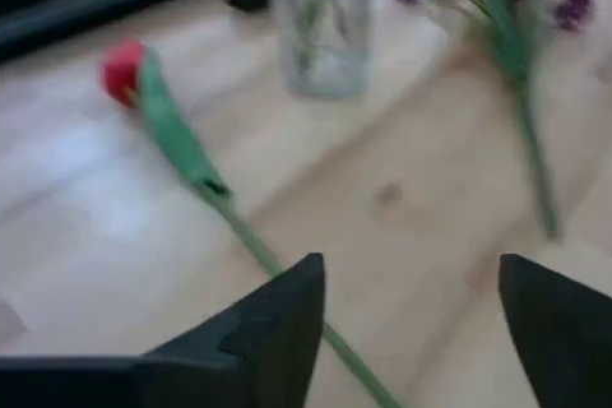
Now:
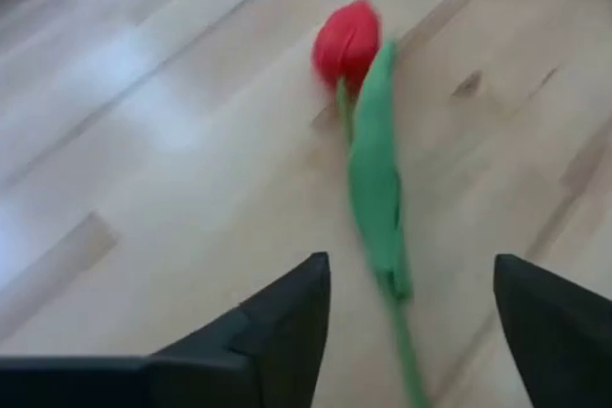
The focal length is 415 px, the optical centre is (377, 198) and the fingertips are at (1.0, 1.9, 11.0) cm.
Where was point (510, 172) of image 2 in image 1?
[418, 272]
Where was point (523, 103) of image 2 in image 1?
[432, 212]
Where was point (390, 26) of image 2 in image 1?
[322, 137]
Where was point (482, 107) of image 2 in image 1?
[396, 214]
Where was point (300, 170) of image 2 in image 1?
[224, 264]
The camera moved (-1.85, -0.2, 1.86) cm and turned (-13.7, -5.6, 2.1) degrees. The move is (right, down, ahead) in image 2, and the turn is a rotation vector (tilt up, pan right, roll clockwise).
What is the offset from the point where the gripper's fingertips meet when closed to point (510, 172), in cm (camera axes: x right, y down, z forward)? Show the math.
Match in image 1: (418, 272)
Lens distortion: small
Without the rotation = (418, 272) rotated by (13.7, 5.6, -2.1) degrees = (460, 170)
Shift in x = 460 - 510 = -50 px
Pixels from centre = 460 - 377 = 83 px
Depth = (focal length × move right - pixels from centre × move ahead) / shift = (415 × (-1.85) - 83 × 1.86) / (-50) = (-767.75 - 154.38) / (-50) = -922.13 / (-50) = 18.4 cm
Right of the camera = (x - centre x) × depth / focal length = (510 - 377) × 18.4 / 415 = 5.9 cm
Down from the camera = (y - centre y) × depth / focal length = (172 - 198) × 18.4 / 415 = -1.2 cm
From the fingertips = (right, down, depth) - fingertips = (5.9, -1.2, 18.4) - (1.0, 1.9, 11.0) = (4.9, -3.1, 7.4) cm
Would closing now pinch that exact spot? no
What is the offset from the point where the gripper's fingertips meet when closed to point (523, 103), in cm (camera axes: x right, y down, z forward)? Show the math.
Match in image 1: (432, 212)
Lens distortion: small
Without the rotation = (432, 212) rotated by (13.7, 5.6, -2.1) degrees = (474, 108)
Shift in x = 474 - 523 = -49 px
Pixels from centre = 474 - 377 = 97 px
Depth = (focal length × move right - pixels from centre × move ahead) / shift = (415 × (-1.85) - 97 × 1.86) / (-49) = (-767.75 - 180.42) / (-49) = -948.17 / (-49) = 19.4 cm
Right of the camera = (x - centre x) × depth / focal length = (523 - 377) × 19.4 / 415 = 6.8 cm
Down from the camera = (y - centre y) × depth / focal length = (103 - 198) × 19.4 / 415 = -4.4 cm
From the fingertips = (right, down, depth) - fingertips = (6.8, -4.4, 19.4) - (1.0, 1.9, 11.0) = (5.8, -6.3, 8.4) cm
Would closing now pinch that exact spot? no
